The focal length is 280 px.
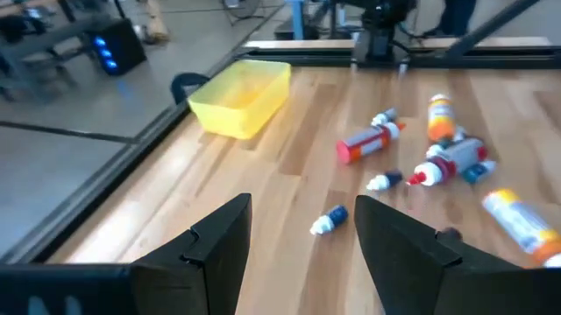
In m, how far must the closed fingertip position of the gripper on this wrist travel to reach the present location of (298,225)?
0.251

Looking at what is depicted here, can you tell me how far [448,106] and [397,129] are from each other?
0.097 m

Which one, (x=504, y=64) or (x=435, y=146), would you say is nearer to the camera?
(x=435, y=146)

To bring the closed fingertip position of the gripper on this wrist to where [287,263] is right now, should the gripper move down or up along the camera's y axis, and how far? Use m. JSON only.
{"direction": "down", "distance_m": 0.096}

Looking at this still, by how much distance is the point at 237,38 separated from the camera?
3.708 metres

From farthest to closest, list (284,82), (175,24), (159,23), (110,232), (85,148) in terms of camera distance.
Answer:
1. (175,24)
2. (159,23)
3. (85,148)
4. (284,82)
5. (110,232)

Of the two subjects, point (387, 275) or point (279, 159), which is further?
point (279, 159)

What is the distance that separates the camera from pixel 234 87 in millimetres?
615

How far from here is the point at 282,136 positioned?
49.8cm

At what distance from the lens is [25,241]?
58.42 inches

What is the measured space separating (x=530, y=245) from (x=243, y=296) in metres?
0.289

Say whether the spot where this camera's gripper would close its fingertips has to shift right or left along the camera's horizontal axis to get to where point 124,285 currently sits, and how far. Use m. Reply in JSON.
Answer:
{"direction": "left", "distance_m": 0.029}

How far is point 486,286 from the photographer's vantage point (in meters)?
0.048

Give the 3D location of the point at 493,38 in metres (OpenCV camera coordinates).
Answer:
(0.533, -0.306, 0.708)

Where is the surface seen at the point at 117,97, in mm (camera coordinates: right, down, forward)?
(-1596, -607, 2738)

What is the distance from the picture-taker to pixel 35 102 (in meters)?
2.830

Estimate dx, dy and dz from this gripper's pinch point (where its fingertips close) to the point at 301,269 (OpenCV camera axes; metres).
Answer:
(0.010, 0.100, 0.198)

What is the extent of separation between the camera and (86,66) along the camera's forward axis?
352.3 cm

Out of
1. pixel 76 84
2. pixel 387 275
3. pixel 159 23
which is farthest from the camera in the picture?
pixel 159 23

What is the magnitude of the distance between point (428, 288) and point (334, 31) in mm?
2572

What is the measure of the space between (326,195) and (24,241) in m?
1.832

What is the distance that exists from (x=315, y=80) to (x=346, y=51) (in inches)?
5.54

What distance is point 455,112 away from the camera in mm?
495

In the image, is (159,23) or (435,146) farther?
(159,23)

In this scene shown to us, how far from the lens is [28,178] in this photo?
189.7cm

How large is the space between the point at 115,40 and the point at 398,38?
334.3 centimetres

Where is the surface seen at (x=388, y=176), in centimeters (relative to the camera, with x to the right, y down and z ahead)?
(14.0, 2.2, 37.4)
